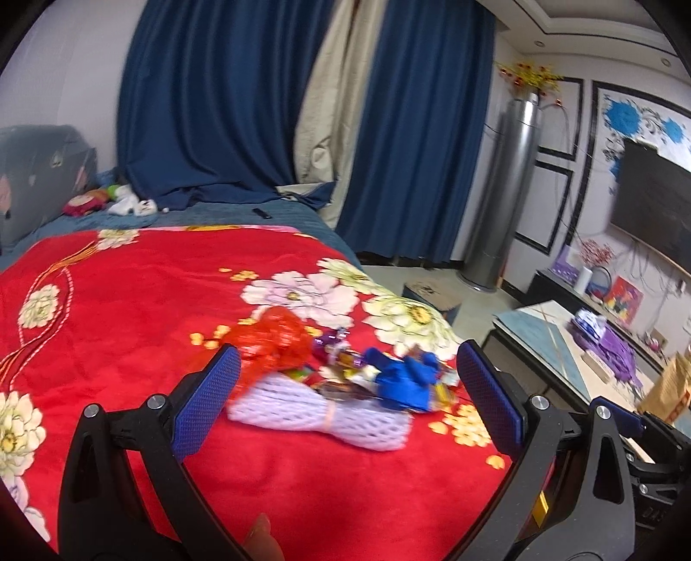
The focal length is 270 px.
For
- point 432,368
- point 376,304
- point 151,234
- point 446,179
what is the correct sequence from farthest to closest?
point 446,179 > point 151,234 > point 376,304 > point 432,368

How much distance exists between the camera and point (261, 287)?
396mm

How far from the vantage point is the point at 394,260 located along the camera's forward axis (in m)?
2.243

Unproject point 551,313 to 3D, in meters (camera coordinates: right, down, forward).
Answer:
(0.952, 0.176, 0.951)

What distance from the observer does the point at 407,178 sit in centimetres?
184.0

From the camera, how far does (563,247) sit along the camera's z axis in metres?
1.713

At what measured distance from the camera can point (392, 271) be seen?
2.150 metres

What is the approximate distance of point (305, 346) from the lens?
0.221m

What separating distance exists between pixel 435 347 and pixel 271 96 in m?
1.571

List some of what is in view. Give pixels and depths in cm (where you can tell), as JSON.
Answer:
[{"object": "red plastic bag", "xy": [271, 341], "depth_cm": 20.1}, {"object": "crumpled blue glove", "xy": [406, 380], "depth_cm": 19.9}, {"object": "red flowered blanket", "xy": [107, 328]}, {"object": "white foam net sleeve", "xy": [319, 410]}]

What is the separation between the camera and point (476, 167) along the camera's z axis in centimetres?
194.8

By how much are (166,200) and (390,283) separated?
1.545 meters

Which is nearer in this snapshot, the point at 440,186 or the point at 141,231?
the point at 141,231

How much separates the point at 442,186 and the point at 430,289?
1.060 m

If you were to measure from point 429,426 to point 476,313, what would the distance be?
178.3 cm

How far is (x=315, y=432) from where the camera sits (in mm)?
197

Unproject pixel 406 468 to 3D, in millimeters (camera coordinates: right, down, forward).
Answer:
(51, 163, 175)

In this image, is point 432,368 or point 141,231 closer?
point 432,368
